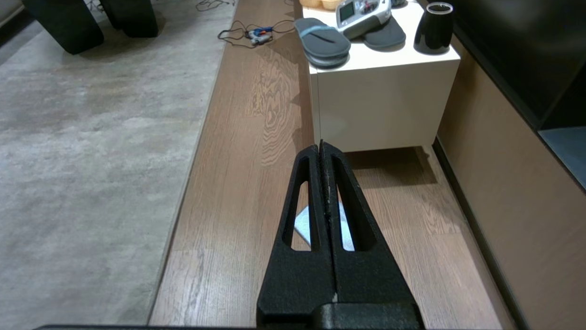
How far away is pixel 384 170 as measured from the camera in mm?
1061

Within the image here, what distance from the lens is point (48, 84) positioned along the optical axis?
66.12 inches

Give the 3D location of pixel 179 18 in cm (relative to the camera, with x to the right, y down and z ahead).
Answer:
(-81.6, -105.0, 215.2)

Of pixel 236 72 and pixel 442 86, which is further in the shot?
pixel 236 72

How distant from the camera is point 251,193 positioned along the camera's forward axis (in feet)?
3.442

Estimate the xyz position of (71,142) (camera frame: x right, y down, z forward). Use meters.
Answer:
(-0.974, -0.099, 1.319)

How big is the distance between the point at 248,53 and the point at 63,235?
1.239m

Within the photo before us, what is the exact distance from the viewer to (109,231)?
0.989 m

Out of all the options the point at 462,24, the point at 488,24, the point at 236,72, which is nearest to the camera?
the point at 488,24

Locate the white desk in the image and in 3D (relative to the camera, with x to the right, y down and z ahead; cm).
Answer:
(379, 108), at (24.6, -16.3, 87.3)

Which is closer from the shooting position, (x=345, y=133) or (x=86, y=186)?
(x=345, y=133)

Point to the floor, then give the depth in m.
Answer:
(237,194), 1.052 m

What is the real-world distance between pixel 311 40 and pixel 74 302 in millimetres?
986

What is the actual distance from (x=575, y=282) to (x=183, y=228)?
0.973 meters

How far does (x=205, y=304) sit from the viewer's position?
812 mm

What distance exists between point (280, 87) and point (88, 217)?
95.1 centimetres

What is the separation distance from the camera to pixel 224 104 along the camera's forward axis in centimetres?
141.2

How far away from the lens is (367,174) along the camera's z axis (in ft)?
3.462

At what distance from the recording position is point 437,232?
891mm

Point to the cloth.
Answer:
(303, 224)
